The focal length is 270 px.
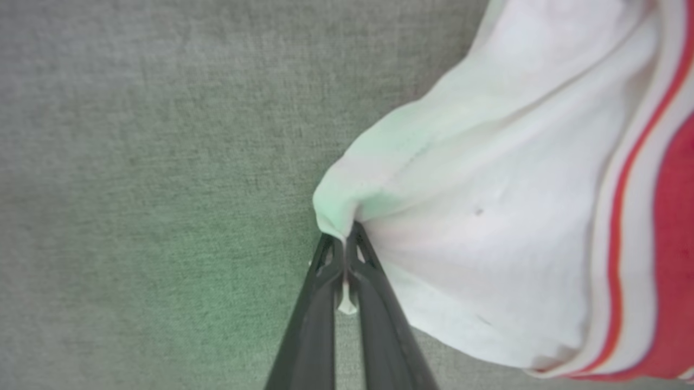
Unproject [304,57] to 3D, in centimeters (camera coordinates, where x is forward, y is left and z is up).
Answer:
(8.8, 1.4, 4.4)

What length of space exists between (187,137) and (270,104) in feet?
0.10

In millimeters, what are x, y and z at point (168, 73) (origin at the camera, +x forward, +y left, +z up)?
(84, 57, 37)

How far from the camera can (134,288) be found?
10.2cm

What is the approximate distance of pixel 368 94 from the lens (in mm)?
91

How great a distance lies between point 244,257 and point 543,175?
4.58 inches

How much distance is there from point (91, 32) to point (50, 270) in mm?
92

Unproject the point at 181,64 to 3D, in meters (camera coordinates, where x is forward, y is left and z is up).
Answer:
(0.084, 0.053, 0.040)

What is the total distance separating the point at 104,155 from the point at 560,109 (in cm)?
15.8

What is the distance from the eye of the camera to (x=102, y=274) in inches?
3.94

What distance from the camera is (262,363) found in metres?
0.11

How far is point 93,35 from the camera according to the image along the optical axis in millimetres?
81

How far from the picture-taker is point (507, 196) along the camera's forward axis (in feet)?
0.31

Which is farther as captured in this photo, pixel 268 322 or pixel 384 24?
pixel 268 322

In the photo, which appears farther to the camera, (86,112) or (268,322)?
(268,322)

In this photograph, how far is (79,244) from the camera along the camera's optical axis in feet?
0.32

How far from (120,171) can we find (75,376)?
0.346 feet

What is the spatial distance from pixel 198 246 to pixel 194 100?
0.173ft

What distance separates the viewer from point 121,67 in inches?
3.27

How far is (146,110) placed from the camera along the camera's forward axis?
0.09 meters
